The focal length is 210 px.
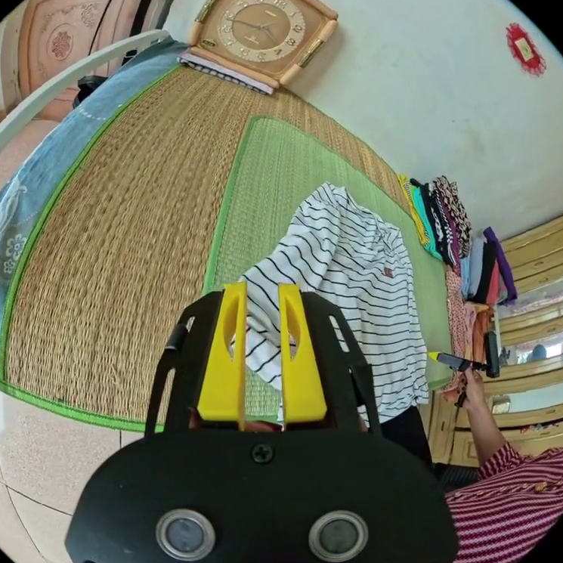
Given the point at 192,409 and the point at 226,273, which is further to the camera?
the point at 226,273

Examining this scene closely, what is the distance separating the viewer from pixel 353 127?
28.93 inches

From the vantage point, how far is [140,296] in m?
0.217

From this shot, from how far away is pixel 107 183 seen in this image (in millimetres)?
222

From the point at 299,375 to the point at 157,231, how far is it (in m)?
0.269

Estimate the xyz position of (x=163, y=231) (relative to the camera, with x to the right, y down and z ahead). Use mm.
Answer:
(-158, -70, 256)

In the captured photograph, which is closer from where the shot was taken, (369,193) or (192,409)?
(192,409)

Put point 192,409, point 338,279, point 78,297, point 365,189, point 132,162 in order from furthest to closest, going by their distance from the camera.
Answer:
point 365,189 → point 338,279 → point 132,162 → point 78,297 → point 192,409

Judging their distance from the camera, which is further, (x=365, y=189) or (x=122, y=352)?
(x=365, y=189)

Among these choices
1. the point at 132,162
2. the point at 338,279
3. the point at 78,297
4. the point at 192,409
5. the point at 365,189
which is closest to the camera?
the point at 192,409

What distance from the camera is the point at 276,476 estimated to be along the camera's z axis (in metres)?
0.039

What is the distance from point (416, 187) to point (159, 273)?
1.115m

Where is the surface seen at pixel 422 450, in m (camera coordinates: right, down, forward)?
(0.395, 0.444, 0.389)

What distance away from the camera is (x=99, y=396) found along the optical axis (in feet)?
0.502

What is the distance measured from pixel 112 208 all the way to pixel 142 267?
0.326ft

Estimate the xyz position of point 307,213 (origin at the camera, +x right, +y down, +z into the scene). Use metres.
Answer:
(0.055, -0.138, 0.420)

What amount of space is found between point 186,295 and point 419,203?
104.6 centimetres

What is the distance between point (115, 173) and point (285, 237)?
0.299 m

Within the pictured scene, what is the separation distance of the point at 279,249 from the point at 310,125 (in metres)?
0.522

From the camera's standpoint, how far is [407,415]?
42.5 centimetres

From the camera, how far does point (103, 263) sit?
0.200 m

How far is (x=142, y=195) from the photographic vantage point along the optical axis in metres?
0.250

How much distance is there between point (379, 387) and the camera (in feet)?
1.233
